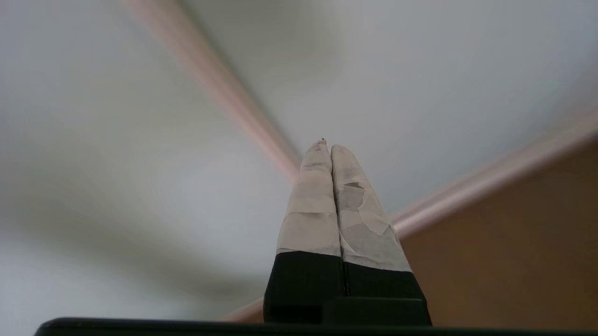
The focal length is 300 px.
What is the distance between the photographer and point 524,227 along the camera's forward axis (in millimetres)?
851

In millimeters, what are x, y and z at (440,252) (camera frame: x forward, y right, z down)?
(884, 416, 245)

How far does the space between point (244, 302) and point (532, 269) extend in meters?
0.766

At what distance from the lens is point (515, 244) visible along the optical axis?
0.839m

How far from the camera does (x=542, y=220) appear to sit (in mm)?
846

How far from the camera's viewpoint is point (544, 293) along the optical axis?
767mm

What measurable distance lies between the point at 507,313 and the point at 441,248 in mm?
218

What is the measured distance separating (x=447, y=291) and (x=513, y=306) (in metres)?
0.157

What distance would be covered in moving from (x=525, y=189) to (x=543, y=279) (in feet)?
0.855

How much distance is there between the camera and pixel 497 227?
2.863 feet

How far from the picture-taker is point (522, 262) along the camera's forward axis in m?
0.813

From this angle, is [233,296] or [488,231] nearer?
[233,296]

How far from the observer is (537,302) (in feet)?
2.495

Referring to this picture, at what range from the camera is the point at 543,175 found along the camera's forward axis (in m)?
0.903

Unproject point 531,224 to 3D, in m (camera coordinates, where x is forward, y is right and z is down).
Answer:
(0.849, 0.665, 0.158)

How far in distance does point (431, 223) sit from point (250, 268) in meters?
0.596

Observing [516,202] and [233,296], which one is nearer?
[233,296]

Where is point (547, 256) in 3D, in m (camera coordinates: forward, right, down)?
(0.802, 0.672, 0.235)

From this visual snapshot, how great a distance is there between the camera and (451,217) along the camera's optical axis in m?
0.912

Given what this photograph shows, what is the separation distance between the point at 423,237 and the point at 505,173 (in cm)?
29.2
